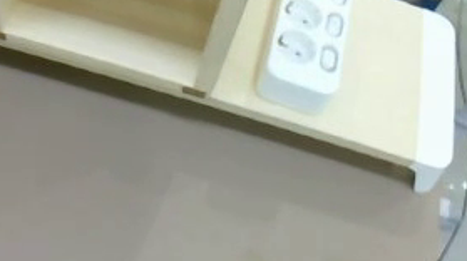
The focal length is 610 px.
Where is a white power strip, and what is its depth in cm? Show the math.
Pixel: (303, 57)
Endpoints: (277, 16), (347, 34)
Apparent span = sqrt((347 - 277)^2 + (34 - 16)^2) = 72 px
Physical span: about 6.9 cm
Distance = focal length * physical span / apparent span = 610 * 6.9 / 72 = 58.5 cm
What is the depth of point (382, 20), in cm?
63.0
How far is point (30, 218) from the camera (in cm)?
52.7
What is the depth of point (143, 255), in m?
0.533
